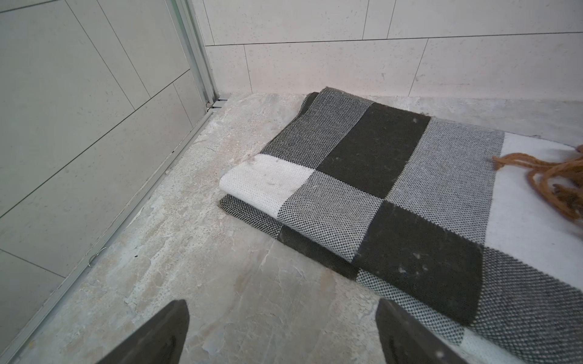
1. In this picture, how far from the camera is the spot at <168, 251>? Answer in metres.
The camera is 0.195 m from the spot at <168, 251>.
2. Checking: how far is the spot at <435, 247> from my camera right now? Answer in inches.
Close to 5.9 in.
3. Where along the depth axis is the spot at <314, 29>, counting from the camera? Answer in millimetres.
Maybe 340 mm.
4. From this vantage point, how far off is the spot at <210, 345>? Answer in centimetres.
It's roughly 14.5 cm from the lens.
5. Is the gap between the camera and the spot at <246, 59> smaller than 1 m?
yes
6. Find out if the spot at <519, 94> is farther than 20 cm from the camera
yes
